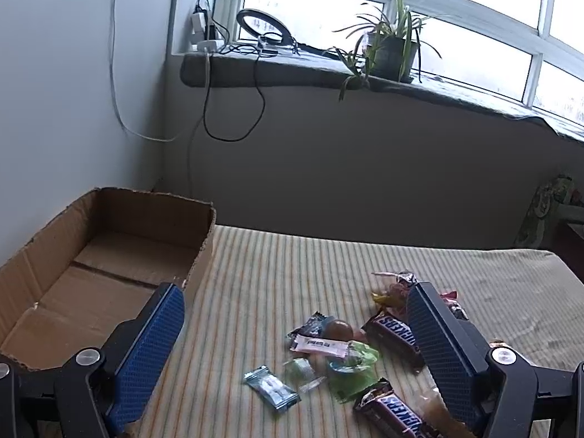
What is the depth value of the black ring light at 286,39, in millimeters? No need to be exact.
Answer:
1280 millimeters
